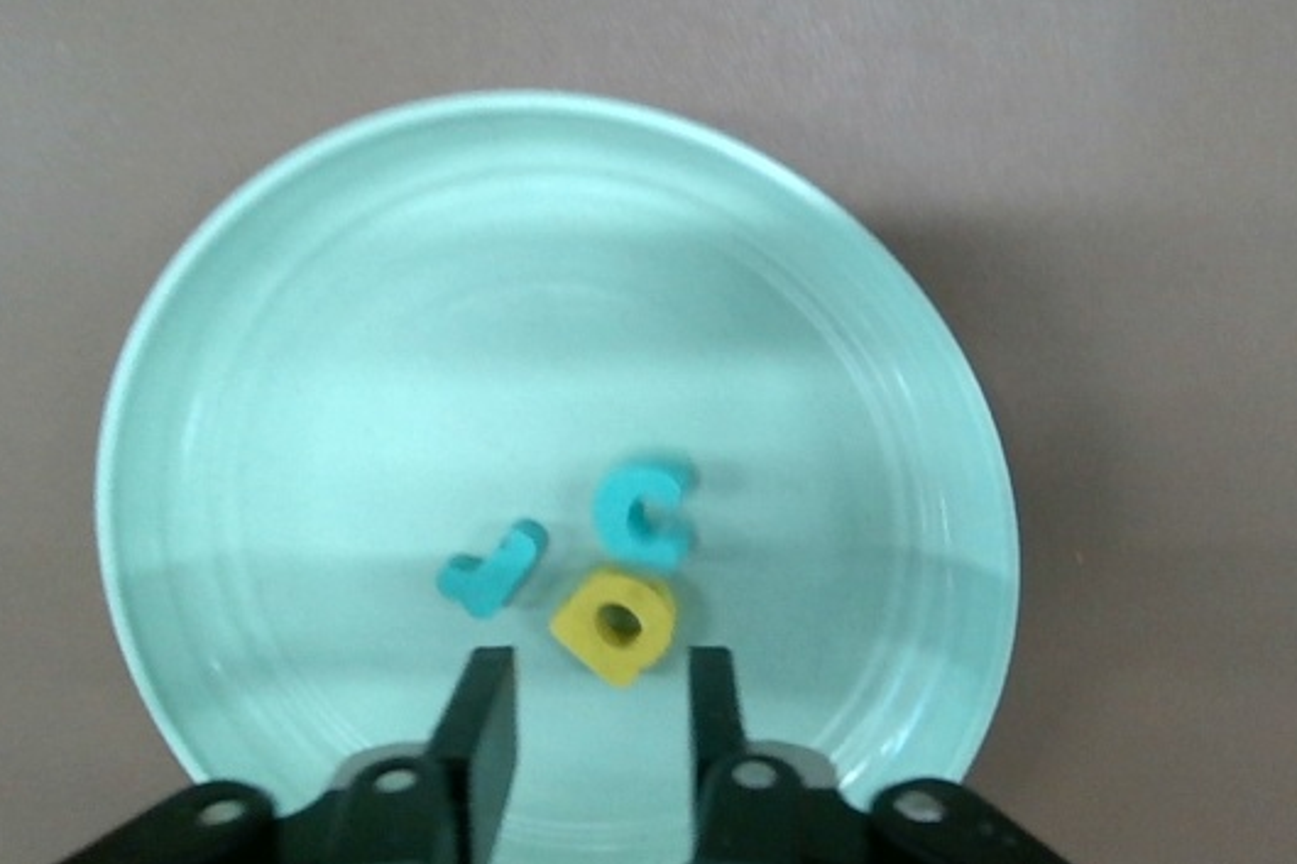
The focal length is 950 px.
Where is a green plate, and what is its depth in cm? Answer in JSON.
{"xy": [488, 297], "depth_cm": 20.3}
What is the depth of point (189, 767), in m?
0.21
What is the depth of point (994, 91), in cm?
19.3
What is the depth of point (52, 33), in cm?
21.2
